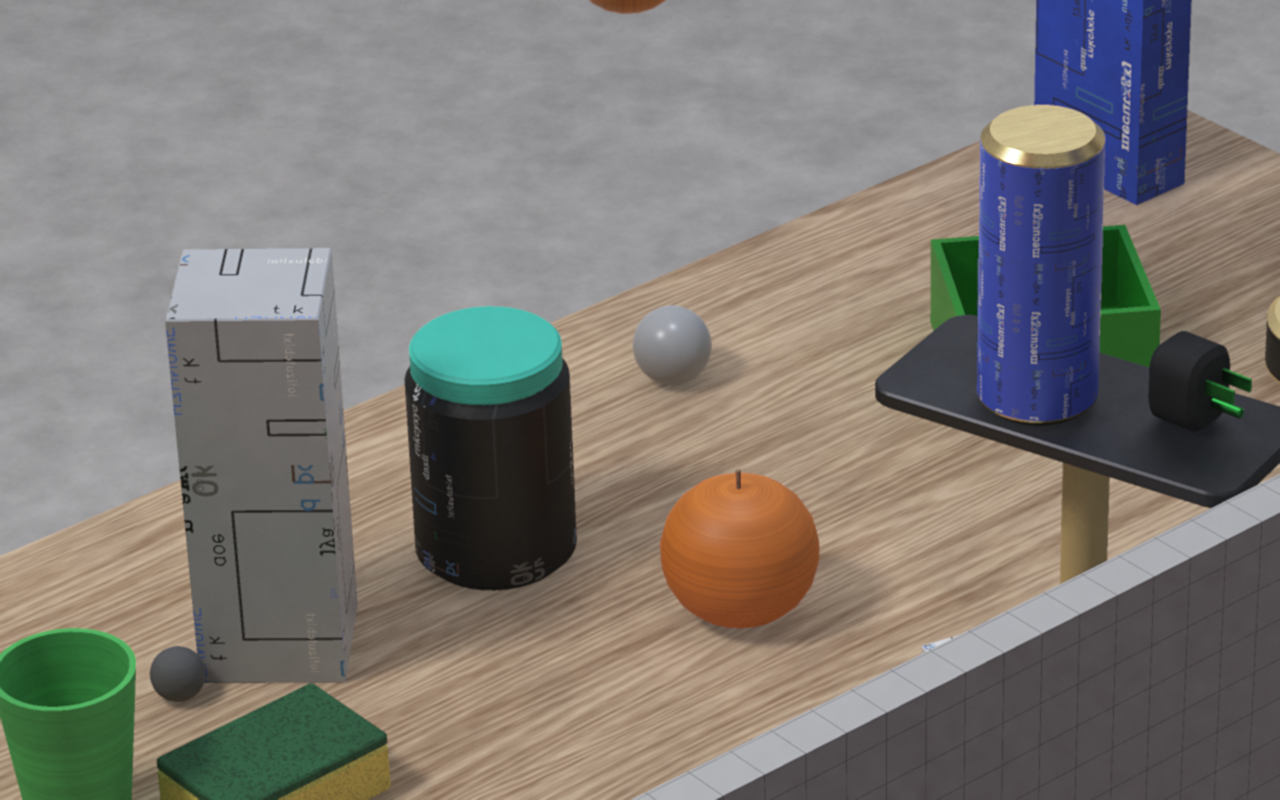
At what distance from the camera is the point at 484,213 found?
410.5 cm

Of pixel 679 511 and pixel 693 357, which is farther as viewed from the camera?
pixel 693 357

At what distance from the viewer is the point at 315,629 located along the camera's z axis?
7.084 feet

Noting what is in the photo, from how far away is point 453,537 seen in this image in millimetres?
2224

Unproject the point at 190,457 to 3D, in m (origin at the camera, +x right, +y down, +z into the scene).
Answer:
(-0.213, 0.027, 2.111)

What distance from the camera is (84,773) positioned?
6.665 feet

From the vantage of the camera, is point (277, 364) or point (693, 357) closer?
point (277, 364)

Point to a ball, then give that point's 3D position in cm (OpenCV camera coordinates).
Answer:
(672, 345), at (1.7, -2.9, 238.3)

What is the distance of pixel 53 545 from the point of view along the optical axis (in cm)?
229.0

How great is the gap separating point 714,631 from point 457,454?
15.4 cm

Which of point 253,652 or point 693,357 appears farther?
point 693,357

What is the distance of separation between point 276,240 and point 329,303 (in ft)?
6.450

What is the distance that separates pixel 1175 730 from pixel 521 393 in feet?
1.665

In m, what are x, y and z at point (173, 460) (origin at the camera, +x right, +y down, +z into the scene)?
(-0.392, 0.051, 3.747)

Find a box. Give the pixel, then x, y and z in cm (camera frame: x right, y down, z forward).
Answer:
[263, 463], at (-17.8, 3.0, 211.1)

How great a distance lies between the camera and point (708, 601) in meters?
2.174

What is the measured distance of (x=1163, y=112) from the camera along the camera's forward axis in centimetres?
255.1

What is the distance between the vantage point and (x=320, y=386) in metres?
2.089

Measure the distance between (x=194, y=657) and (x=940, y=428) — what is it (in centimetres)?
44.2
